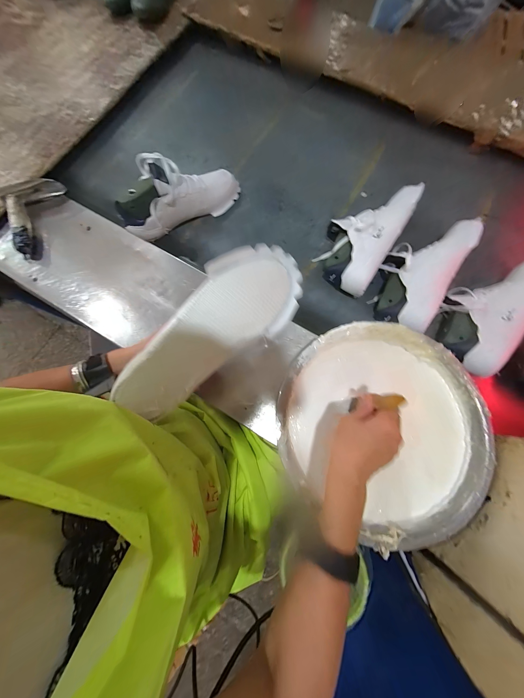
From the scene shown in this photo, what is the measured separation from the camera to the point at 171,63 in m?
0.702

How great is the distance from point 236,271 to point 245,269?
0.013 m

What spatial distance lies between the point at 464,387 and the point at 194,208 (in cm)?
66.9

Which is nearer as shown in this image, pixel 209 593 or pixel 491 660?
pixel 491 660

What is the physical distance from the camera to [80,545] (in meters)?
0.143

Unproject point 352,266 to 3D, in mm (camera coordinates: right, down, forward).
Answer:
(194, -175, 480)

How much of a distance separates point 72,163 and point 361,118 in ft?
2.683

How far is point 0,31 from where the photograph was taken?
71.0 cm

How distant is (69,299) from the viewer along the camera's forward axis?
1.684 feet

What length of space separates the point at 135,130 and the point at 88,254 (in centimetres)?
41.1

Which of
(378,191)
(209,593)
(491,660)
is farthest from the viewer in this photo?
(378,191)

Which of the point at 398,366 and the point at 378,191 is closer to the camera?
the point at 398,366

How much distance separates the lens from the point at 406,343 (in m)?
0.398

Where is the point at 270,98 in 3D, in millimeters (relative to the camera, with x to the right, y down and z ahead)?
(24, -746, 671)

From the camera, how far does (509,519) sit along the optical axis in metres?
0.304

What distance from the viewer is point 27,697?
9.9 centimetres

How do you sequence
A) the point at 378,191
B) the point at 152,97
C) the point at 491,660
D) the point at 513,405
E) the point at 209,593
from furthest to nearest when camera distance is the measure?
1. the point at 152,97
2. the point at 378,191
3. the point at 513,405
4. the point at 209,593
5. the point at 491,660

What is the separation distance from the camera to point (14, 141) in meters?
0.611

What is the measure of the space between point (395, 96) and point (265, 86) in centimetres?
37.3

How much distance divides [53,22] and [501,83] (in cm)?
133.1

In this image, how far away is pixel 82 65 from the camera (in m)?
0.655

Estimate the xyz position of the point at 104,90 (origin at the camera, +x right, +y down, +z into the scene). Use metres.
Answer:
(-0.461, -0.757, 0.660)

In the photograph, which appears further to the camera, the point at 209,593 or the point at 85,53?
the point at 85,53
